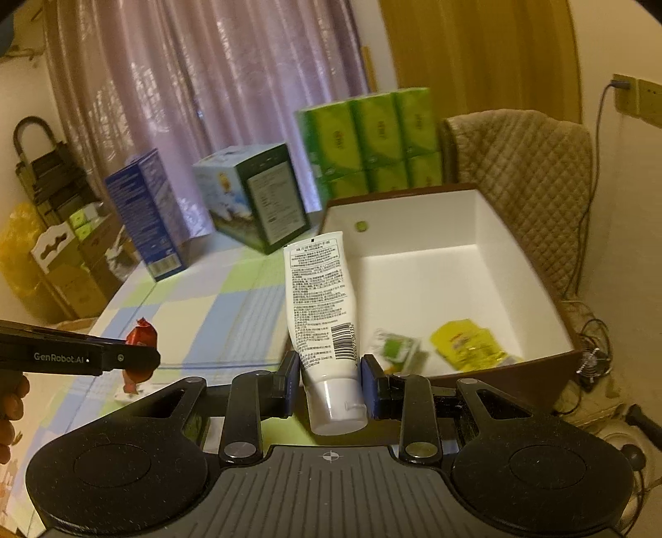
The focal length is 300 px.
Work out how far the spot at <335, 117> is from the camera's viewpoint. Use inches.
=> 18.5 in.
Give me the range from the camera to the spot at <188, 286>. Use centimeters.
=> 61.9 cm.
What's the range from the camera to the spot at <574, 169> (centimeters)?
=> 55.4 cm.
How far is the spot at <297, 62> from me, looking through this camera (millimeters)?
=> 1166 mm.
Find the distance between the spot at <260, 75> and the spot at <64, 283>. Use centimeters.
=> 136.0 cm.
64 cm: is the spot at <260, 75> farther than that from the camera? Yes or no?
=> Yes.
